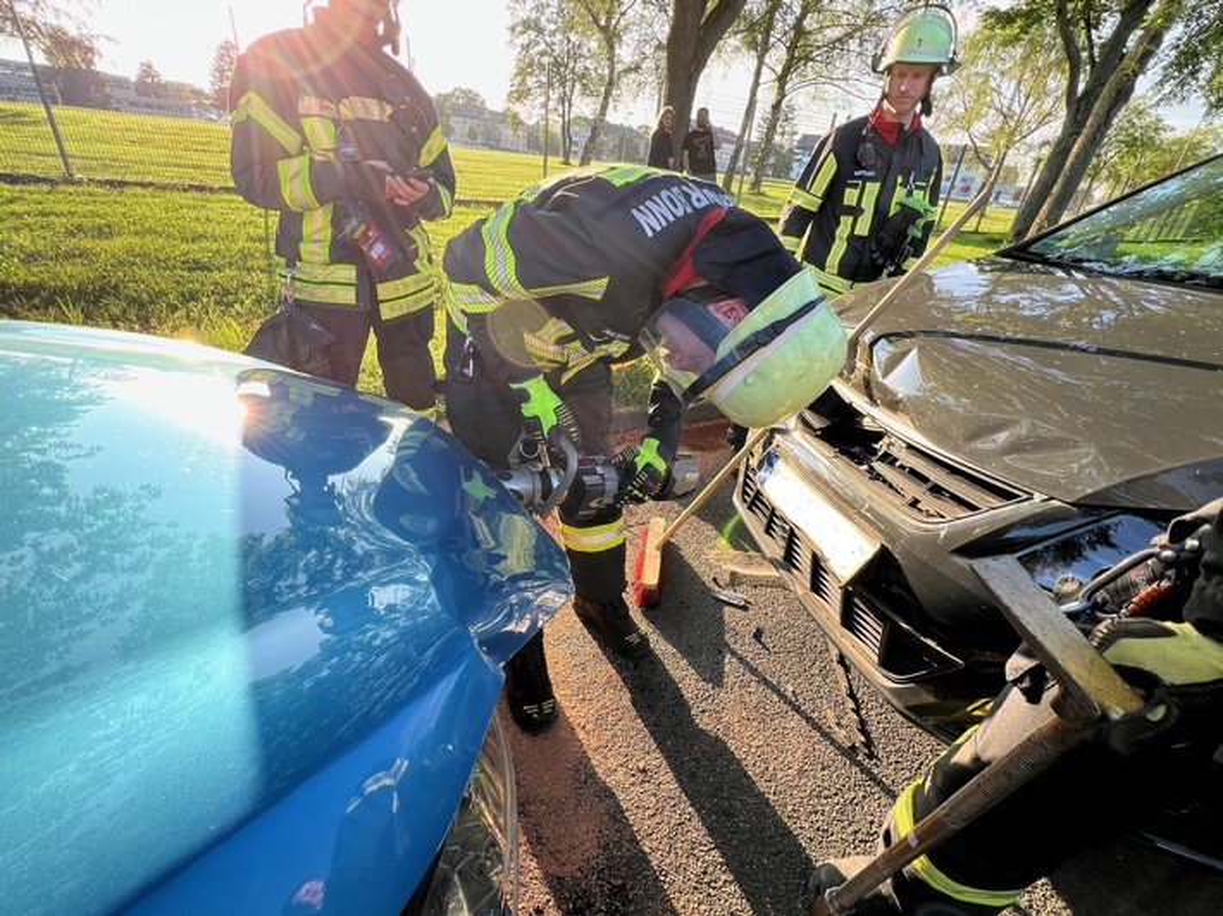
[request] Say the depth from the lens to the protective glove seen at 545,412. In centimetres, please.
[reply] about 151.1cm
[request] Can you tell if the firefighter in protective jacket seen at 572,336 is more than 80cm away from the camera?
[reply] yes
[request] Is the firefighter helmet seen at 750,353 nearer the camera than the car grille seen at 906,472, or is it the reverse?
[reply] the firefighter helmet
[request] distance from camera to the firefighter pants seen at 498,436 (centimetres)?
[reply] about 177.0cm
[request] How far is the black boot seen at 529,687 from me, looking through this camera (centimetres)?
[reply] about 171.1cm
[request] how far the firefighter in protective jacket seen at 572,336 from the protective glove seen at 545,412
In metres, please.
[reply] about 0.205m
